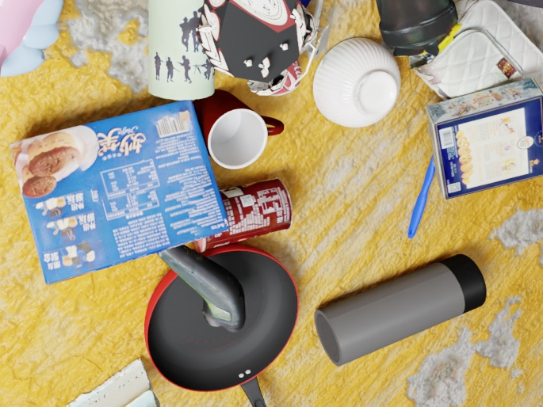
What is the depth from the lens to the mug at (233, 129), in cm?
86.3
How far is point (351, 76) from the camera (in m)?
0.89
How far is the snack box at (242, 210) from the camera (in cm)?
90.9
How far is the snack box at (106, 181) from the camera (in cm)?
80.6
